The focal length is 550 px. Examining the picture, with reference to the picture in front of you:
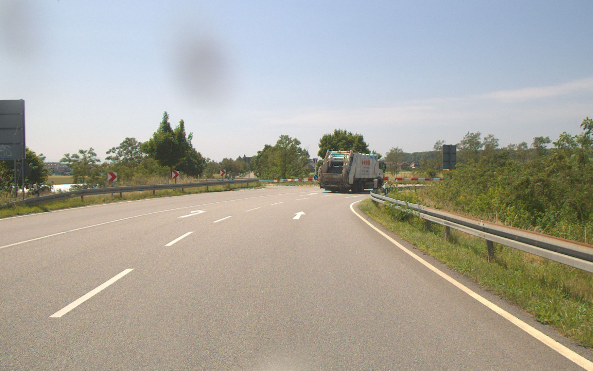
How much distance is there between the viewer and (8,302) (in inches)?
260

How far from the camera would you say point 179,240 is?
1295 cm

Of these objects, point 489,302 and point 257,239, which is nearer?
point 489,302

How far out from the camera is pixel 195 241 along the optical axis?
12.6 m

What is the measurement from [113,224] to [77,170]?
32221 millimetres

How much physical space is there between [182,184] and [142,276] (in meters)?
30.9

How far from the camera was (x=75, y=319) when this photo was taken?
591cm

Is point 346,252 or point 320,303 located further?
point 346,252

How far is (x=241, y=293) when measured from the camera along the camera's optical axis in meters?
7.18

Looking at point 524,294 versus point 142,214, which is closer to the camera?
point 524,294

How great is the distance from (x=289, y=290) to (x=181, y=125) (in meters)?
49.7

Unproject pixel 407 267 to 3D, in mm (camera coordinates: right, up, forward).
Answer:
(1910, -1336, 9448)

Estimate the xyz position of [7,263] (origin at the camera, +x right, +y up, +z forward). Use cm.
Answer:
(-494, -127, 945)

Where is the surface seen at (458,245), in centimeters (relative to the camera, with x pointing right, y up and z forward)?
(341, -121, 1152)

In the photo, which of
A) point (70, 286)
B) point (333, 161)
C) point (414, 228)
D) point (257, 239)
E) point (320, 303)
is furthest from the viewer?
point (333, 161)

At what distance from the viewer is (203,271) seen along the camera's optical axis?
8.84 meters

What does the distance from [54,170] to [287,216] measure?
45.4 metres

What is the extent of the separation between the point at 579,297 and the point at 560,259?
1.75 ft

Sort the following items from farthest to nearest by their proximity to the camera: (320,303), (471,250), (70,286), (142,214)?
(142,214) > (471,250) > (70,286) > (320,303)

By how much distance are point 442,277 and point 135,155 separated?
75.5m

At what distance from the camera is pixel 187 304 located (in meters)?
6.59

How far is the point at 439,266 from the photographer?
9.70 metres

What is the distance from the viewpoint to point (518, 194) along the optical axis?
698 inches
